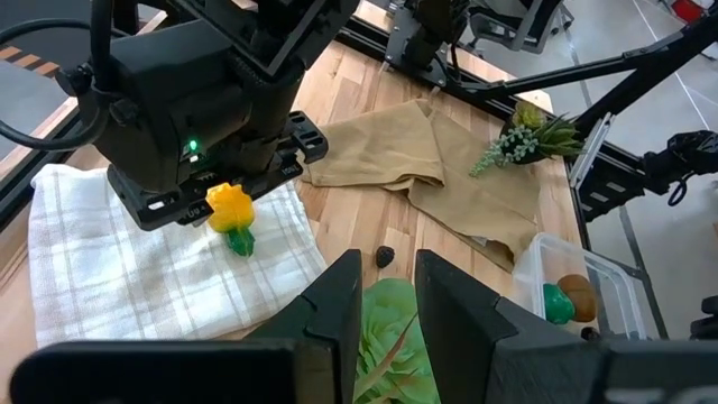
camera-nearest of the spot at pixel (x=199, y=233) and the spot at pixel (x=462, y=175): spot at pixel (x=199, y=233)
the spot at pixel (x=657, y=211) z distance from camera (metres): 2.60
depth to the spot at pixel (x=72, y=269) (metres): 0.31
